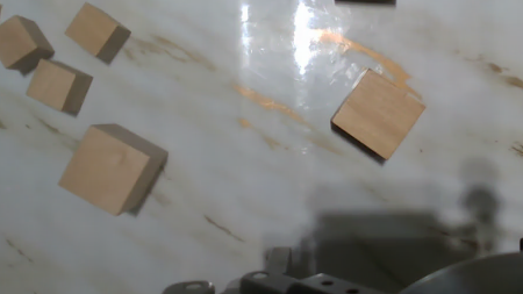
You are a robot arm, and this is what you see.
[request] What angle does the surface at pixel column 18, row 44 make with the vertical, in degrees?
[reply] 89
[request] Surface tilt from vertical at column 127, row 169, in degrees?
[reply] 89
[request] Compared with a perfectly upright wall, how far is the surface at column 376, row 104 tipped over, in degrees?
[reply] 89
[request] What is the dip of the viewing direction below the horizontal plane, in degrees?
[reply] 83
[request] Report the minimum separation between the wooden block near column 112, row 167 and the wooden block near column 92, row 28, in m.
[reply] 0.05
